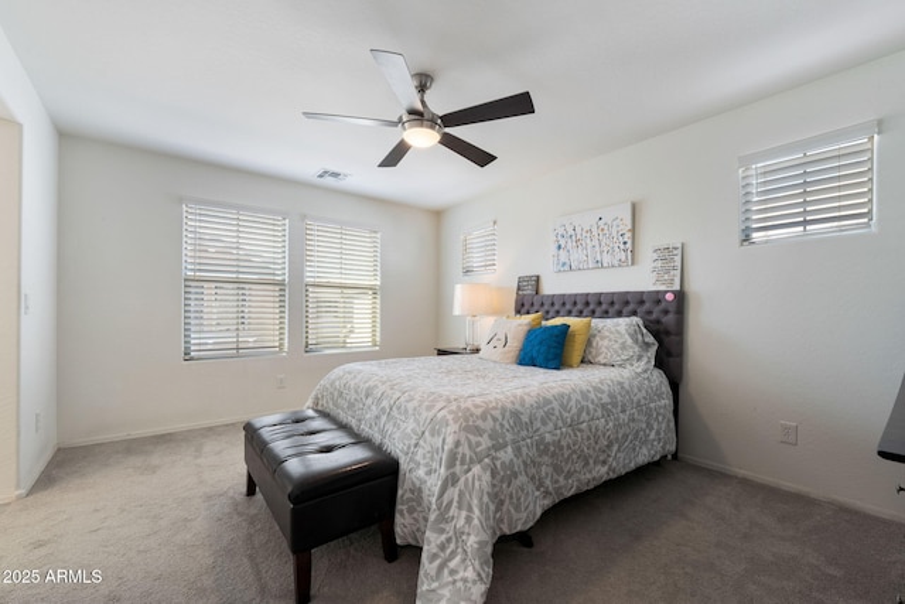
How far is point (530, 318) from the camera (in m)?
3.303
